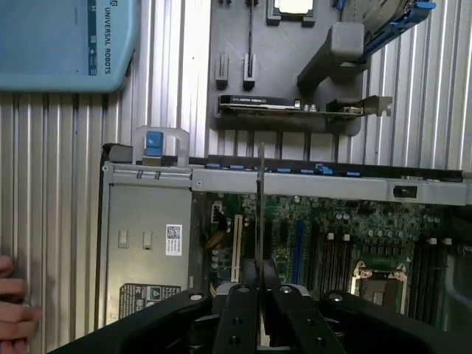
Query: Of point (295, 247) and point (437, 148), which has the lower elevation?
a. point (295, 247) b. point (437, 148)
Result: b
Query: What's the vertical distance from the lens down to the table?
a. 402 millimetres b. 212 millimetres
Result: a
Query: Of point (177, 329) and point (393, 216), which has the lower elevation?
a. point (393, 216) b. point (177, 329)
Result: a
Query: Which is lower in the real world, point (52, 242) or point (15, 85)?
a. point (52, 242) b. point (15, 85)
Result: a
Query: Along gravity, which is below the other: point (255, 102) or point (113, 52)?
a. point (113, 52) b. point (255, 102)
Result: a
